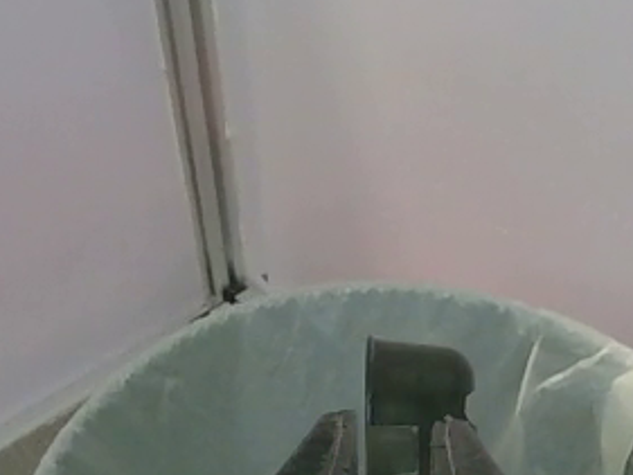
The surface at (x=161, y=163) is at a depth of 29.0 inches.
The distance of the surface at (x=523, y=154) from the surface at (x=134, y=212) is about 13.9 inches.
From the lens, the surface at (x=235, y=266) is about 32.2 inches away.
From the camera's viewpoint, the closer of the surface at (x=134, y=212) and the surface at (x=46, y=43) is the surface at (x=46, y=43).
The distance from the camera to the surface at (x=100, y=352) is 30.2 inches.
